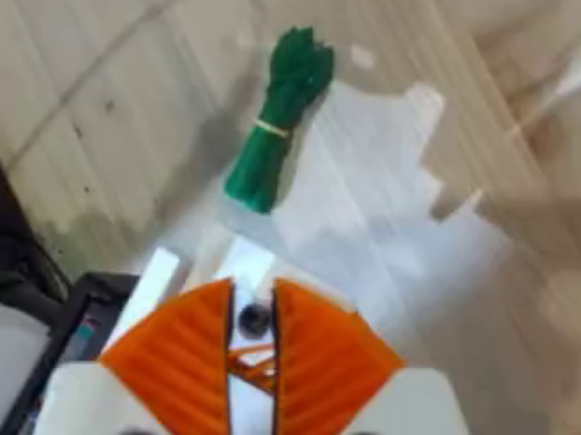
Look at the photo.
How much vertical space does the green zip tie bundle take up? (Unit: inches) 0.8 inches
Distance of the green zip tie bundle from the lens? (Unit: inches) 14.0 inches
